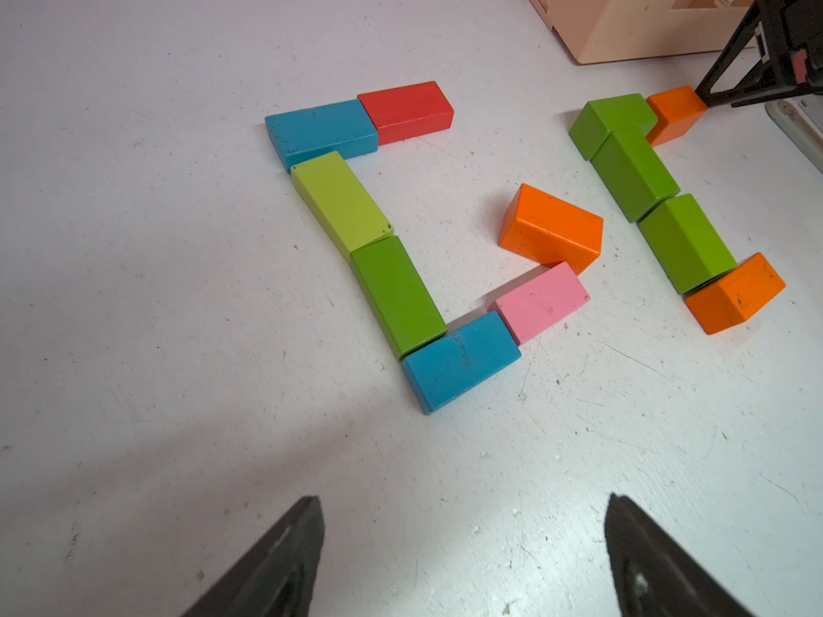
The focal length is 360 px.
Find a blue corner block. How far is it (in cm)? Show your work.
Pixel: (460, 360)
Edge pixels: (413, 388), (510, 334)
Apparent span = sqrt((510 - 413)^2 + (388 - 334)^2) = 111 px
Real span: about 6.0 cm
Depth = focal length * real span / apparent span = 360 * 6.0 / 111 = 19.5 cm
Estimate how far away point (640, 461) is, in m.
0.211
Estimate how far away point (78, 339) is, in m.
0.160
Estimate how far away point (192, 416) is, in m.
0.161
